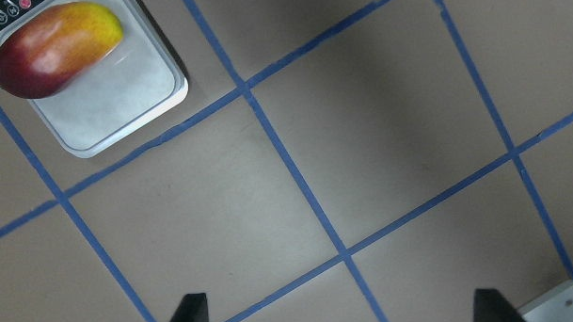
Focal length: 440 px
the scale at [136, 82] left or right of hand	left
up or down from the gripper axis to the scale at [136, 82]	up
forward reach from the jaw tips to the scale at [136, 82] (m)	0.298
